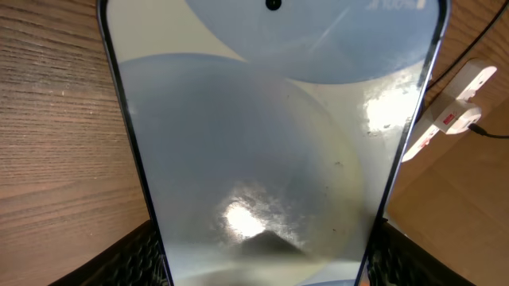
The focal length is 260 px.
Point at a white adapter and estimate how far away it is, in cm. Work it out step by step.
Position in the image: (451, 114)
Edges: (433, 101), (467, 129)
Span in the image = sqrt((467 - 433)**2 + (129 - 101)**2) = 44 px
Physical span ~ 6.6 cm
Depth = focal length * physical span / span in the image = 260 * 6.6 / 44 = 39.0 cm
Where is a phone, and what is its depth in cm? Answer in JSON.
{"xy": [269, 86], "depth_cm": 6.2}
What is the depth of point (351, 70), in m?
0.06
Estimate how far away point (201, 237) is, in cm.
8.6
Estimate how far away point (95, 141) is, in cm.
18.1
